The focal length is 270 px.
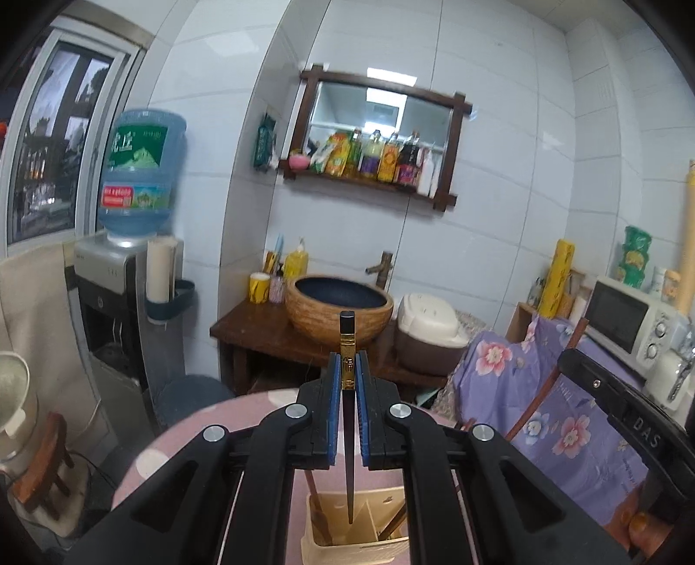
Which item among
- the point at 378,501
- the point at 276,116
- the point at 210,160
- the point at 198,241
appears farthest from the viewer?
the point at 276,116

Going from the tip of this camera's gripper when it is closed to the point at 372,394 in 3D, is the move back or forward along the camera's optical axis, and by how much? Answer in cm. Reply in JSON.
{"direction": "back", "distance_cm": 4.4}

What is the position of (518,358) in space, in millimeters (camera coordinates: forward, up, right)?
(775, -233, 597)

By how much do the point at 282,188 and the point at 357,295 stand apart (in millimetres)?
580

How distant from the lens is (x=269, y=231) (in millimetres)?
1155

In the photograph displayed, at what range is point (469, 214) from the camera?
108.3 cm

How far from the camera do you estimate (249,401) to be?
0.525m

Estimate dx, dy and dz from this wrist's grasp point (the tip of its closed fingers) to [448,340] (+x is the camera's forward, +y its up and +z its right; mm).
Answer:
(593, -106, 288)

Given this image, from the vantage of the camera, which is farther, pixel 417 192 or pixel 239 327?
pixel 417 192

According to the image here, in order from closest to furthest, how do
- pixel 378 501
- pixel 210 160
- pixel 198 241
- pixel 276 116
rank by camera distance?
pixel 378 501, pixel 210 160, pixel 198 241, pixel 276 116

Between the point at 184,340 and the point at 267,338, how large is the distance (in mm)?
390

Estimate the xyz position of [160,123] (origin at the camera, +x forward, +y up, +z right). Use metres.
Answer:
(0.491, 0.470, -0.524)

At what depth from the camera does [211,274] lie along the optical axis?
0.804 m

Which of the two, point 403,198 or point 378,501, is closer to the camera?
point 378,501

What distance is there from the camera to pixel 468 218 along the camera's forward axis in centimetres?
108.8

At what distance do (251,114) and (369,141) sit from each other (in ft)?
1.604

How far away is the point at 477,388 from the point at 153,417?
3.693ft

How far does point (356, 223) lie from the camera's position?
112.8 cm

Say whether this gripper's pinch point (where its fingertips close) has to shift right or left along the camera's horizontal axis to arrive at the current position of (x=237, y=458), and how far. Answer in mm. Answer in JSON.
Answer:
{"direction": "left", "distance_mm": 31}

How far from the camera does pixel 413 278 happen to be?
1.182 metres

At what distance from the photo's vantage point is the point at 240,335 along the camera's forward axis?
2.611 ft

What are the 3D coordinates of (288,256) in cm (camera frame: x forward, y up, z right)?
(111.1, 15.1, -25.4)

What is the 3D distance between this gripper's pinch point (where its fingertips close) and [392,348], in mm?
809

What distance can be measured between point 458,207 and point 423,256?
0.927 ft

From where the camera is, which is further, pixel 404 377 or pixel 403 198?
pixel 403 198

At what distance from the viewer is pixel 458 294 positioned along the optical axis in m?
1.191

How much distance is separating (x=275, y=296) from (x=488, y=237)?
0.994 m
